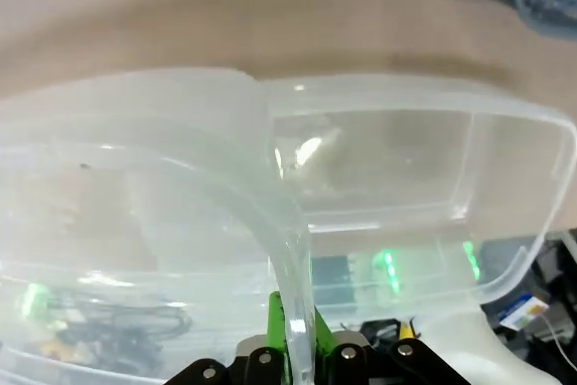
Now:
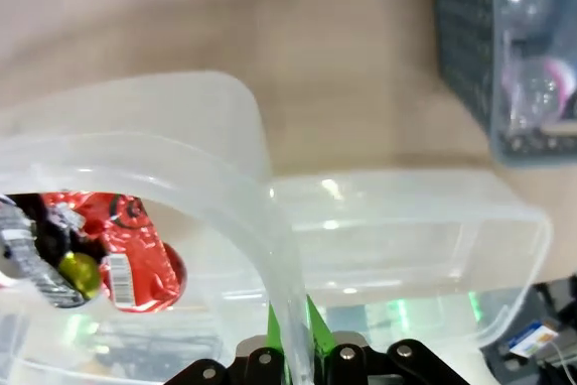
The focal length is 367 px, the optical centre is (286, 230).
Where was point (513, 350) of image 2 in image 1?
[503, 322]
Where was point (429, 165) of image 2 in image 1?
[426, 71]
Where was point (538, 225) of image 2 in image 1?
[564, 134]
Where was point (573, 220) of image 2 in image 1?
out of view
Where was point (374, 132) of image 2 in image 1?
[358, 25]
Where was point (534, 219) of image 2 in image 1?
[561, 123]
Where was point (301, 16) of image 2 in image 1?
out of view
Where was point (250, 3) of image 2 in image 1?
out of view
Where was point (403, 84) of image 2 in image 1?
out of view
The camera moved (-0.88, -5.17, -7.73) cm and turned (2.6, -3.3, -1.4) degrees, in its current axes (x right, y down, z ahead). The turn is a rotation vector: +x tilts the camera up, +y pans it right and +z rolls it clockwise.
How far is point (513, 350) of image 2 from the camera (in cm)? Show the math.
Match in image 1: (503, 322)
Lens distortion: too large to triangulate
Depth ≈ 135.2 cm
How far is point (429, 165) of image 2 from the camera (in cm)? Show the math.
Match in image 1: (426, 71)
Lens distortion: too large to triangulate
Depth ≈ 34.4 cm
